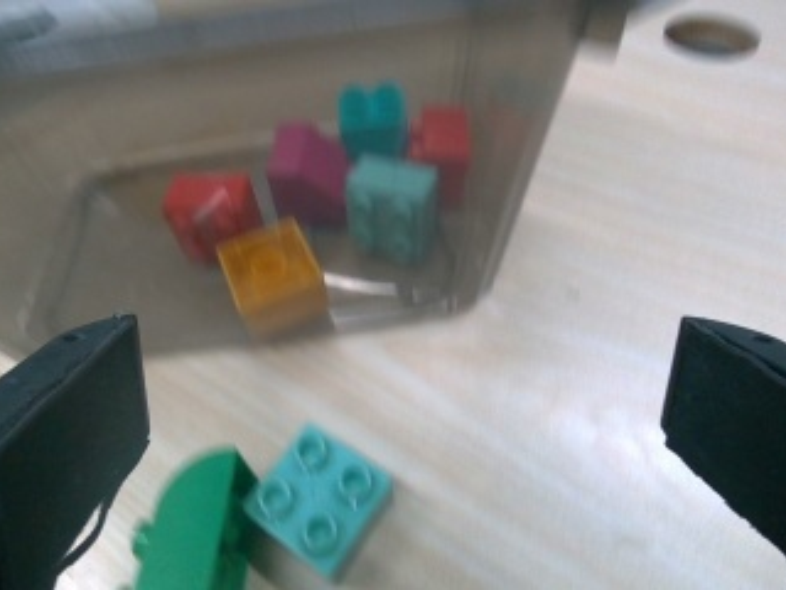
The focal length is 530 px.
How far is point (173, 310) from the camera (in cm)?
17.8
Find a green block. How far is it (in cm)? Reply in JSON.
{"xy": [187, 546], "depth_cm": 13.4}
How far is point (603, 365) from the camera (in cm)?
18.9
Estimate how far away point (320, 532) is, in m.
0.144
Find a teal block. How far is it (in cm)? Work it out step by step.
Position in the image: (315, 505)
Opposite edges: (284, 547), (355, 452)
Span in pixels = sqrt((355 - 284)^2 + (547 - 452)^2) = 119 px
Real span: about 3.2 cm
Distance = focal length * real span / span in pixels = 530 * 3.2 / 119 = 14.3 cm
